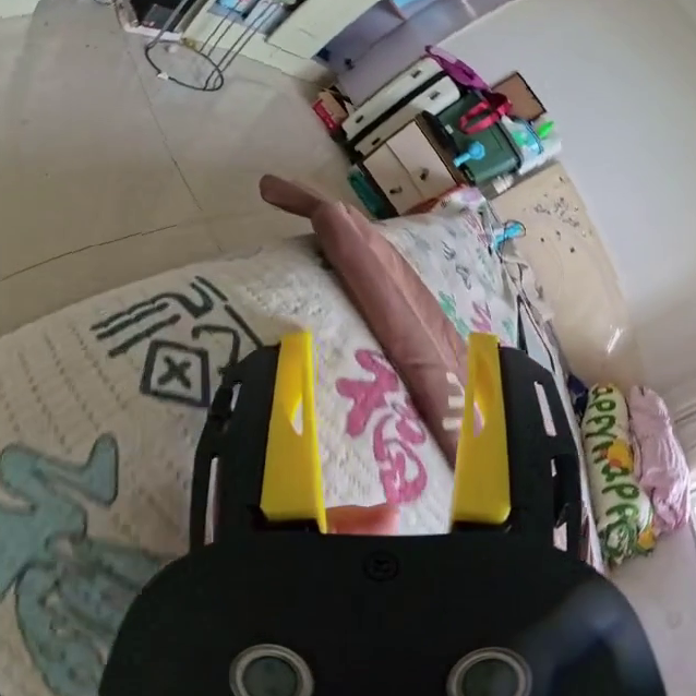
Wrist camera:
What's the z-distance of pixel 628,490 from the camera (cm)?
Roughly 131.1 cm.
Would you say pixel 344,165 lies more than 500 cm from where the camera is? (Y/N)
N
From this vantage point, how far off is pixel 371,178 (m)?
The depth is 2.078 m.
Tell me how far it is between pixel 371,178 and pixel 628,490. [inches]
Approximately 112.9 in.
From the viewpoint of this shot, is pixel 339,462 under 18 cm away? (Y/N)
N
